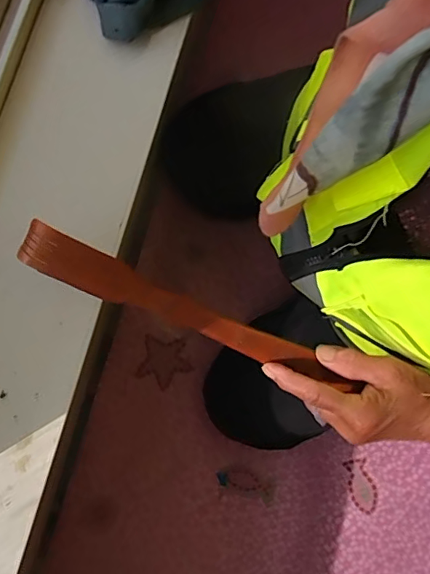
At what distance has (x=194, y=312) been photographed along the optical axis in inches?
15.46

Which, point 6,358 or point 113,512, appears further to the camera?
point 113,512

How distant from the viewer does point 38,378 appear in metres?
0.394

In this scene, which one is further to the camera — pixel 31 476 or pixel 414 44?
pixel 31 476

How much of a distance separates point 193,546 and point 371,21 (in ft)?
2.084

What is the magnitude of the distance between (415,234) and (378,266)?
0.135 feet

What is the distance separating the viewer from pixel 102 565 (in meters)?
0.624

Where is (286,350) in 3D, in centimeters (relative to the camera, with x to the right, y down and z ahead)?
(5.8, 5.4, 41.9)

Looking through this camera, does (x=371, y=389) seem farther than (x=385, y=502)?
No

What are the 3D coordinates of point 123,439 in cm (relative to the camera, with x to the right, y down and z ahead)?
(-13.1, 21.4, 65.7)

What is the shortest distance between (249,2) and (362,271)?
0.669m

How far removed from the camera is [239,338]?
408 millimetres

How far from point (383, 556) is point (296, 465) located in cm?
17.6

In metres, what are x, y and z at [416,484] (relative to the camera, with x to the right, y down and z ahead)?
(0.284, 0.284, 0.736)

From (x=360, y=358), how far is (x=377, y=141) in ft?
0.654

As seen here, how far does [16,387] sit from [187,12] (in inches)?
15.52

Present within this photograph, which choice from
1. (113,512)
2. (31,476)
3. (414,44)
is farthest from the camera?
(113,512)

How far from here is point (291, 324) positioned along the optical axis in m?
0.586

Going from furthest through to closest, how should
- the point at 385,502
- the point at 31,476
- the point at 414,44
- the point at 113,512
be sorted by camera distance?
1. the point at 385,502
2. the point at 113,512
3. the point at 31,476
4. the point at 414,44

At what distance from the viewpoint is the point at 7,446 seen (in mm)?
378

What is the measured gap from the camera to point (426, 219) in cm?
32.0

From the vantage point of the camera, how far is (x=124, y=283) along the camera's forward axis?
0.376 metres

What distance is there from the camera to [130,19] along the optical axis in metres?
0.437
